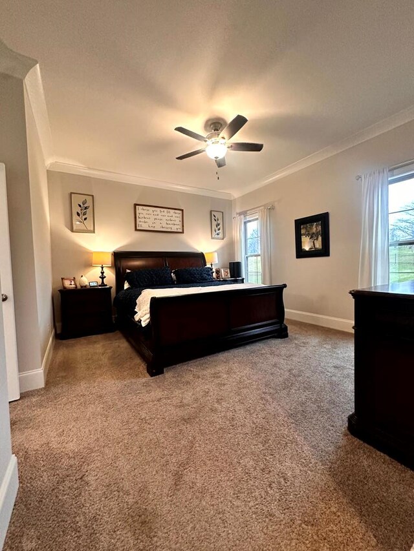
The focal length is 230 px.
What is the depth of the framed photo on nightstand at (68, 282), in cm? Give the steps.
Edge pixels: (61, 283), (76, 283)
Actual size ≈ 25.1 cm
Apparent size = 76 − 61 = 15 px
Distance = focal length × actual size / apparent size = 230 × 25.1 / 15 = 384.9 cm
